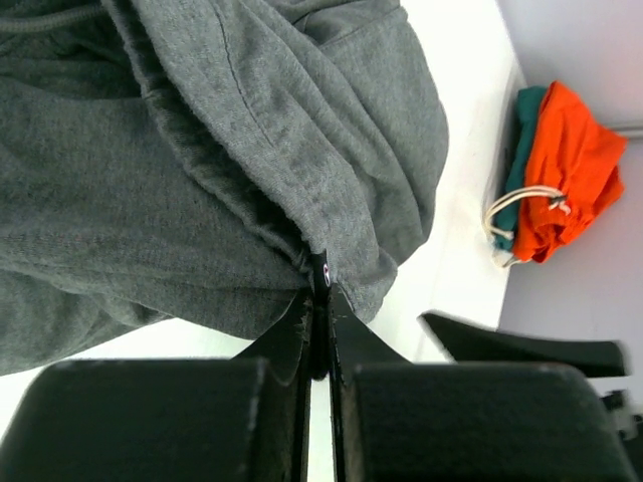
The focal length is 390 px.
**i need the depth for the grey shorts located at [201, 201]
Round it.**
14 centimeters.

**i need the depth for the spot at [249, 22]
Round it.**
14 centimeters.

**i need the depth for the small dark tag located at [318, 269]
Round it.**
13 centimeters.

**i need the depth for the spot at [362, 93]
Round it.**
20 centimeters.

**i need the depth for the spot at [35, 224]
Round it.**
12 centimeters.

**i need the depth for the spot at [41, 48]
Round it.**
14 centimeters.

